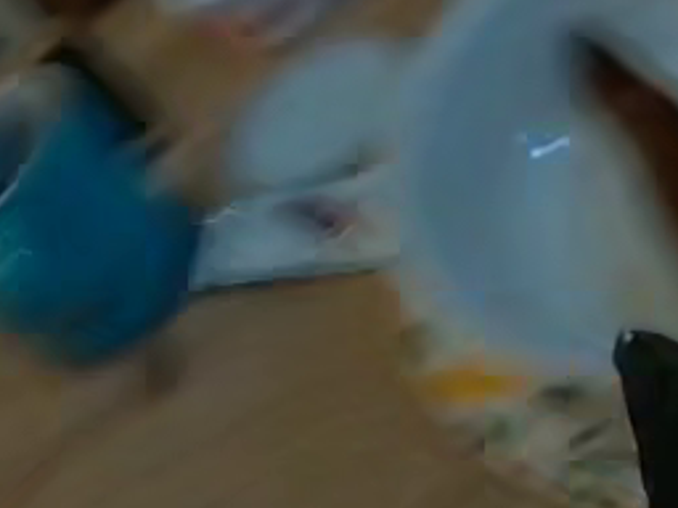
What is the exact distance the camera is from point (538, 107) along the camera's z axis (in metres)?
0.303

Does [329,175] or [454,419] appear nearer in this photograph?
[454,419]

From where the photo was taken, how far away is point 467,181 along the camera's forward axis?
29.3 cm

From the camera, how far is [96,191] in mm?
381

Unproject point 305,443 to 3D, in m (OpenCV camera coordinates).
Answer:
(-0.010, 0.054, 0.312)

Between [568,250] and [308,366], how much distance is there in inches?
3.62

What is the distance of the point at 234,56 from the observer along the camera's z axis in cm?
50.6

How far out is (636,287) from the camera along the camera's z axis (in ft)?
0.860

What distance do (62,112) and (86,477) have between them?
12.9 centimetres

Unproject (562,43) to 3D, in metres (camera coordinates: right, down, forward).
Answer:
(0.060, -0.058, 0.300)

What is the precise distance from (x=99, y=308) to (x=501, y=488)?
7.15 inches

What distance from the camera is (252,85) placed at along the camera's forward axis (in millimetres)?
477

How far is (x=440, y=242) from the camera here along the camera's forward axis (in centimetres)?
28.0

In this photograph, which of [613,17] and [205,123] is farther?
[205,123]

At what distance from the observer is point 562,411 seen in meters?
0.261

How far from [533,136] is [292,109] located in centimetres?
16.1

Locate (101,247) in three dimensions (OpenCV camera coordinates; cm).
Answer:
(-8.5, -0.3, 38.2)

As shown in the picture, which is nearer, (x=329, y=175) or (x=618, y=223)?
(x=618, y=223)

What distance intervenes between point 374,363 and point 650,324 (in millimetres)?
85

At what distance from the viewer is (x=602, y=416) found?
0.253 meters

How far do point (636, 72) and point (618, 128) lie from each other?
16mm
